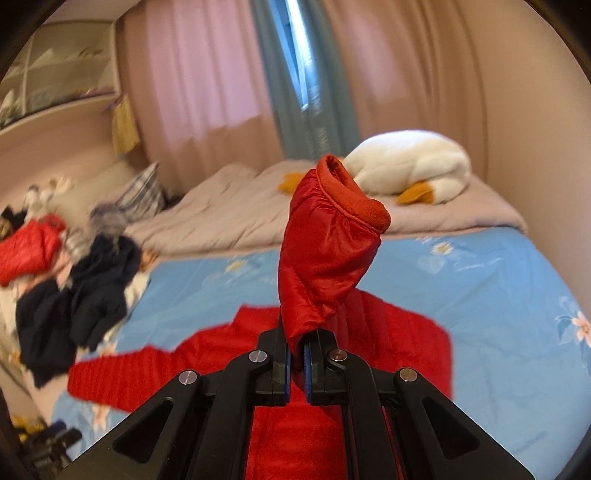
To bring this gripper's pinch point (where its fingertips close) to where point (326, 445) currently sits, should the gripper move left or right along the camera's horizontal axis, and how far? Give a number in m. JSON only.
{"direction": "right", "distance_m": 0.039}

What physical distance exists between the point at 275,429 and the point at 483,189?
0.96 meters

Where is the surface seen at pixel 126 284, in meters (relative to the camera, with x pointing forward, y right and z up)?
(0.611, -0.564, -0.104)

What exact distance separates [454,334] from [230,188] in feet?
3.89

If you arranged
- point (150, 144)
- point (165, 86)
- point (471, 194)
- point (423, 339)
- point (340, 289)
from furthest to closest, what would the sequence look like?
point (150, 144), point (165, 86), point (471, 194), point (423, 339), point (340, 289)

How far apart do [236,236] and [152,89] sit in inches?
53.86

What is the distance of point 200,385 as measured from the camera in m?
0.06

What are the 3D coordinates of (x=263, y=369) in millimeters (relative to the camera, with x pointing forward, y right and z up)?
(73, -11, -41)

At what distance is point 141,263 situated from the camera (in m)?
0.76

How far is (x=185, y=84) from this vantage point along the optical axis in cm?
103.7

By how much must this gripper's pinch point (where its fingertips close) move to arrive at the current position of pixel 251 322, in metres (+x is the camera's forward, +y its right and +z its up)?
(0.287, -0.084, -0.095)

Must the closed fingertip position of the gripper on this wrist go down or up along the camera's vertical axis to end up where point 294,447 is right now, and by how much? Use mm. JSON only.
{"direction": "down", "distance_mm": 211}

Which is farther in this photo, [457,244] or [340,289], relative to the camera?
[457,244]

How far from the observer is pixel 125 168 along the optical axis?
1225 millimetres

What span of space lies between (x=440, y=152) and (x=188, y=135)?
142.4 centimetres

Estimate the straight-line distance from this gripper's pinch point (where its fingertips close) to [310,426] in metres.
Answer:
0.22

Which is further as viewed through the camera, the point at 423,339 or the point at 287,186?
the point at 287,186

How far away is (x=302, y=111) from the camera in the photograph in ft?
3.59

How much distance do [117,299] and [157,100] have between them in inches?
53.97

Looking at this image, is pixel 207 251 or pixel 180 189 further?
pixel 180 189

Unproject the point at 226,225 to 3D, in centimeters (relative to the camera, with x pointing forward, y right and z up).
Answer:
(77.3, -23.7, 10.1)

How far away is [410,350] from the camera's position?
30.2cm

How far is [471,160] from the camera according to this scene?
99.4 centimetres

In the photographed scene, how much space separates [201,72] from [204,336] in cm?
148.4

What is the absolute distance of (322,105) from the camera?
3.451 ft

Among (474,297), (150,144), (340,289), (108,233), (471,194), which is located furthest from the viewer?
(150,144)

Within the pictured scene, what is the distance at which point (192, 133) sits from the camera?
123.5 cm
